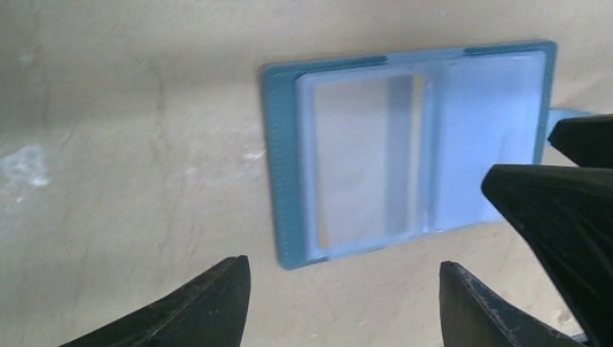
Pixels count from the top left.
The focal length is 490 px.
The actual distance between the spot at pixel x=429, y=98 and the spot at pixel x=7, y=25 is close to 18 centimeters.
Looking at the spot at pixel x=7, y=25 and the spot at pixel x=429, y=98, the camera sits closer to the spot at pixel x=7, y=25.
The estimated distance from the spot at pixel x=424, y=0 to the spot at pixel x=533, y=66 is 8 centimeters.
The distance between the lens and the spot at pixel x=102, y=117 is 21 centimeters.
The spot at pixel x=424, y=0 appears at a camera distance of 23 centimeters.
The scene depth at the spot at pixel x=533, y=66 is 26 centimeters.
